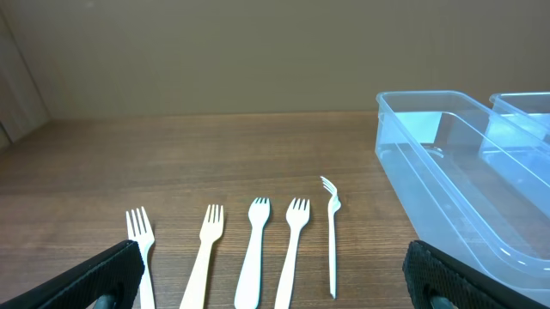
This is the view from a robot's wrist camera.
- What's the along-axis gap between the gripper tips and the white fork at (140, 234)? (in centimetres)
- 18.3 centimetres
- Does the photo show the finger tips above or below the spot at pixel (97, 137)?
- below
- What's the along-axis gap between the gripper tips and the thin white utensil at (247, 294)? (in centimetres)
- 10.4 centimetres
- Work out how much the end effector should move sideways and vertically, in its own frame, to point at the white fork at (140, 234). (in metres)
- left by 0.160 metres; down by 0.158 metres
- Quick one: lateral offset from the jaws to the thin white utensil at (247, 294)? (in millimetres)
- left by 26 millimetres
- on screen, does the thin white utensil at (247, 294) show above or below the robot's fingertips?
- below
